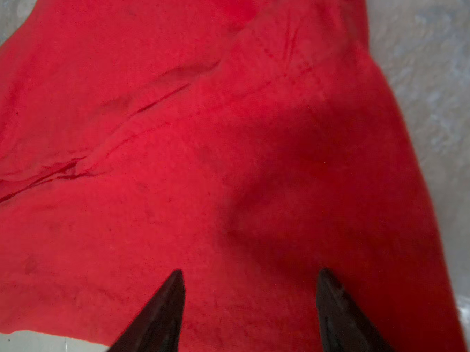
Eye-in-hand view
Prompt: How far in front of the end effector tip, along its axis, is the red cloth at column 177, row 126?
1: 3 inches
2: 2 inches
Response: 2

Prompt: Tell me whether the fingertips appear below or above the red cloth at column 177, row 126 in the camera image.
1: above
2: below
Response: 2

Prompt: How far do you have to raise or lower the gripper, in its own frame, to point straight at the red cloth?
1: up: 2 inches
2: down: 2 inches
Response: 1

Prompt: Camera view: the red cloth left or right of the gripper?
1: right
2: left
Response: 2

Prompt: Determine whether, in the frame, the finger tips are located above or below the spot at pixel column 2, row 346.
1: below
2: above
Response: 2

